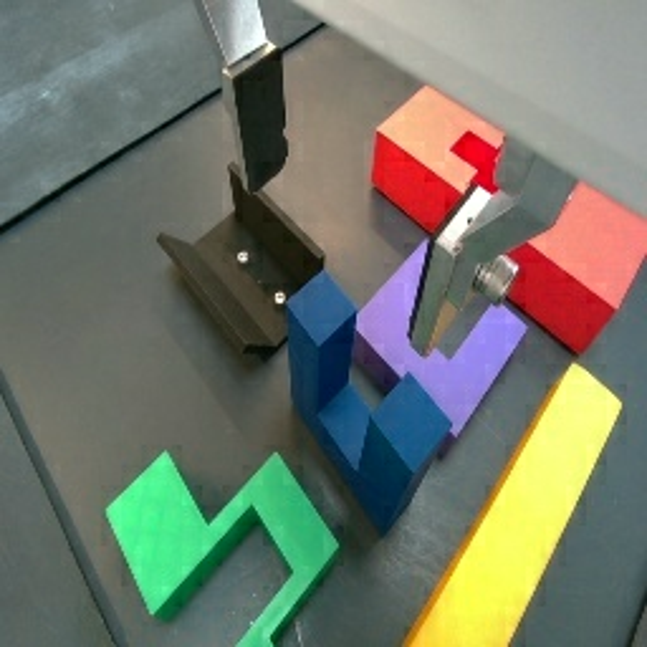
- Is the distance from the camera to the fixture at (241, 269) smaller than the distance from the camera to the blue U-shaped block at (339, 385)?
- No.
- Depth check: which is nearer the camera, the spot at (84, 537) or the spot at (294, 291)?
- The spot at (84, 537).
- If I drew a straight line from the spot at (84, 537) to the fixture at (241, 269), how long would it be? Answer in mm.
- Straight line: 196 mm.
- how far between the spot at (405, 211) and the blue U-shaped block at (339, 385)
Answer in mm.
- It comes to 188 mm.
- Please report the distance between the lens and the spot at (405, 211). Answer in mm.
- Looks like 399 mm.
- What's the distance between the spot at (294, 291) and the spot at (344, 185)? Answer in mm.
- roughly 124 mm
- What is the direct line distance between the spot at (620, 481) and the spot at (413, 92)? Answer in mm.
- 386 mm or so.
